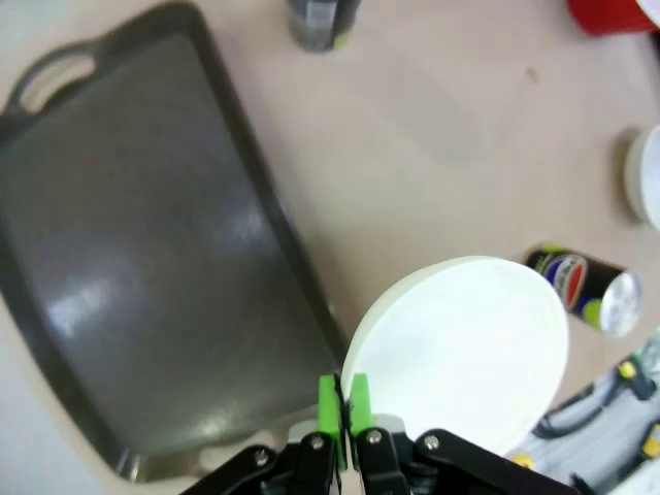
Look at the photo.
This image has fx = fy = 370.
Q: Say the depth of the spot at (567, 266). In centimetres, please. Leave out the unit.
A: 25.5
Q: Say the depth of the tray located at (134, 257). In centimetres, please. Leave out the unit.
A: 28.2
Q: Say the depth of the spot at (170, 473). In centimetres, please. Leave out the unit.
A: 30.6
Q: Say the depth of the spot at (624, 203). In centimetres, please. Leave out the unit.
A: 31.5
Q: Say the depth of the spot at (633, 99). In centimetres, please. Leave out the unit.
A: 29.3
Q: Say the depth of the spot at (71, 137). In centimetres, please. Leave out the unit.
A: 25.8
